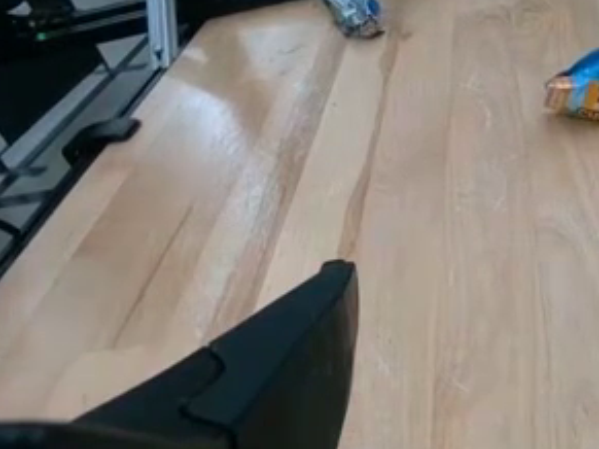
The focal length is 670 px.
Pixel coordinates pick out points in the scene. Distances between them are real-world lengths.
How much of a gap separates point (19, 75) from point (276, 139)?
2.778 metres

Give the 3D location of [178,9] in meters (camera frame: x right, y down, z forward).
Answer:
(-0.125, -0.228, 0.733)

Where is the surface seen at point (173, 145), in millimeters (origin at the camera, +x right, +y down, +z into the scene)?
(-90, -60, 523)

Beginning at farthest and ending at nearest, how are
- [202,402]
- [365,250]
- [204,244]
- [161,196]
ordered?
[161,196] → [204,244] → [365,250] → [202,402]

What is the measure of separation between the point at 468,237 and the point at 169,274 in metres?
0.169

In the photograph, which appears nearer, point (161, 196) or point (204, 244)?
point (204, 244)

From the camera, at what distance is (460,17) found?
539 mm

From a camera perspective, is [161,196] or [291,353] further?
[161,196]

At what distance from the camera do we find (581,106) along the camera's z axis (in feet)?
1.160

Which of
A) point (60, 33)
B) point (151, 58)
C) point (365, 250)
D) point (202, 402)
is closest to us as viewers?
point (202, 402)

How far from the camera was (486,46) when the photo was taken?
1.570ft

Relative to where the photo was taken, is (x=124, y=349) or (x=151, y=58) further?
(x=151, y=58)

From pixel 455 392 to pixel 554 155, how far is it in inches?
6.25

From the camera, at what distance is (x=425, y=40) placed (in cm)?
52.4

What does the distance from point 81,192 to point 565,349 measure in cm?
36.8

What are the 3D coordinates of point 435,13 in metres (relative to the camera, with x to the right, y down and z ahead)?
(0.116, -0.183, 0.559)

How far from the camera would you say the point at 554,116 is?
0.380 meters

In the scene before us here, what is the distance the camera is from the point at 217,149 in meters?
0.493

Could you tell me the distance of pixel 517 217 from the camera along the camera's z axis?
32.4 centimetres

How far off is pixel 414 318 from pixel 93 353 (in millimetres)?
165

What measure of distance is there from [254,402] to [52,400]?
0.309 meters

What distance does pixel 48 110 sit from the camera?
3083 millimetres

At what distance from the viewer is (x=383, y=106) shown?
0.460 metres
